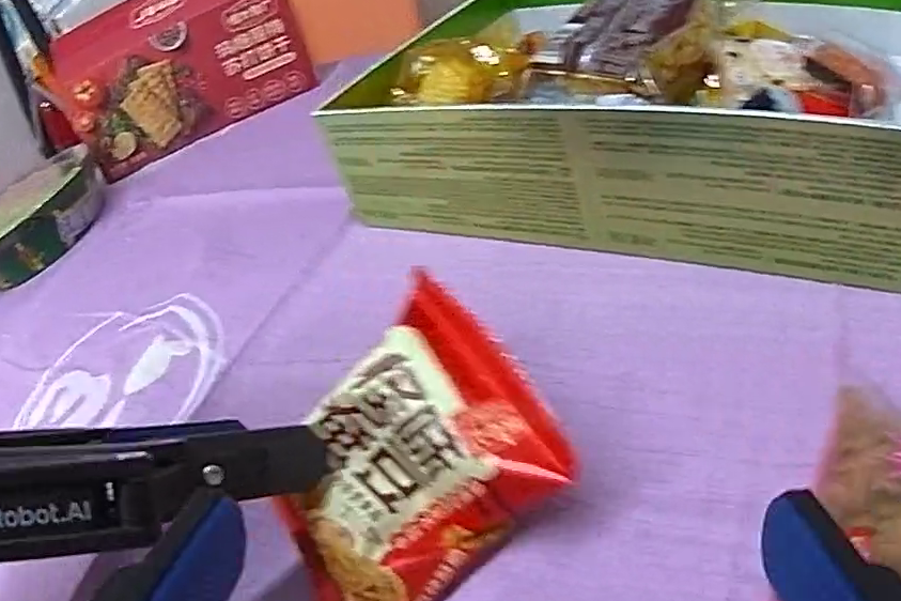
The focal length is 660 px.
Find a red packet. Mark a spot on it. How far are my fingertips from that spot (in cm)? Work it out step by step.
Where the fingertips would meet: at (506, 502), depth ≈ 12.9 cm
Red packet: at (443, 445), depth ≈ 16.7 cm
Ahead = object depth − fingertip depth = 16.7 − 12.9 = 3.8 cm
Right of the fingertips ≈ -1.6 cm
Down from the fingertips ≈ -0.4 cm
Distance = √(ahead² + right² + down²) = √(3.8² + (-1.6)² + (-0.4)²) = 4.1 cm
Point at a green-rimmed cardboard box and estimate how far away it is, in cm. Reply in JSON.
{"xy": [740, 189], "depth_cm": 21.0}
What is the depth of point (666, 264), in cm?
24.7
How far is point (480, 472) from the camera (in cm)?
16.2
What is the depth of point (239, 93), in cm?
50.0
